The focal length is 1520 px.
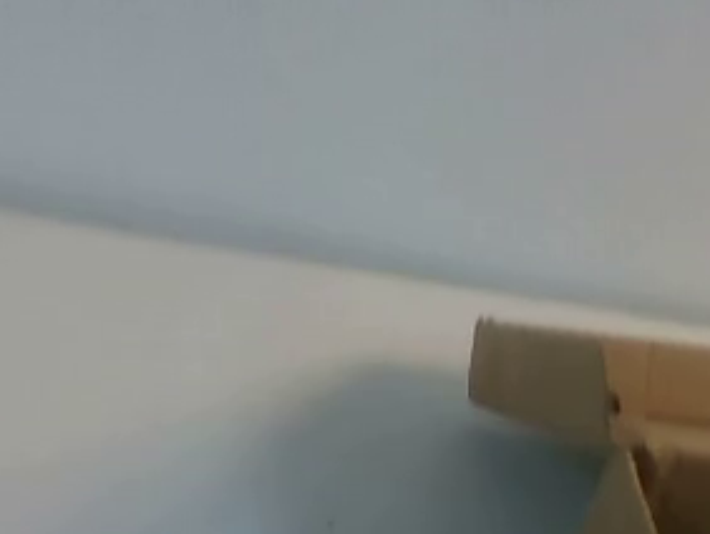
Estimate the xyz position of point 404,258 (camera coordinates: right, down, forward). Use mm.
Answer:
(27, -5, 852)

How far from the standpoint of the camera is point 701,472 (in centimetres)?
54.0

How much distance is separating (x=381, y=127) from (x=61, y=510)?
0.285 meters

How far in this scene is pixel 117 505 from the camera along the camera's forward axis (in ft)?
2.078

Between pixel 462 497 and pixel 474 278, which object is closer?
pixel 462 497

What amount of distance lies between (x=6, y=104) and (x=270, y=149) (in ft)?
0.446

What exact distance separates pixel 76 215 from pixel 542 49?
10.30 inches

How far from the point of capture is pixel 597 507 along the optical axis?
540mm

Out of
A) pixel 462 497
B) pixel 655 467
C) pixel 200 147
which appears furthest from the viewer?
pixel 200 147

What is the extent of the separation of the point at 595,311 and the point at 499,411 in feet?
0.666

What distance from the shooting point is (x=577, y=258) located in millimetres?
856

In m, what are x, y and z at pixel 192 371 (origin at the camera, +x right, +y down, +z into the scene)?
(-0.077, 0.050, 0.726)

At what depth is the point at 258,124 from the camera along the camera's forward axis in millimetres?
804

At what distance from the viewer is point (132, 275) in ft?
2.574

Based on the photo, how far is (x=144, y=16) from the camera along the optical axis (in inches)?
30.31

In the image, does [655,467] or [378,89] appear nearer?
[655,467]

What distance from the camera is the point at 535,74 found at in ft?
2.596

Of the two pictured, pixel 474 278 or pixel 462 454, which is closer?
pixel 462 454

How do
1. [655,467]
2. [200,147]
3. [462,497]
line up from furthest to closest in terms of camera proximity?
[200,147], [462,497], [655,467]

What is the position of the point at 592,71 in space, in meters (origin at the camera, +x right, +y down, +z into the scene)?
(0.121, -0.099, 0.791)

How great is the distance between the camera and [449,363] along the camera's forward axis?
77.6cm

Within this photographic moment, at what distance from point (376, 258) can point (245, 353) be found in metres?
0.132

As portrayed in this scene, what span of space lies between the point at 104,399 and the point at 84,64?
186 millimetres
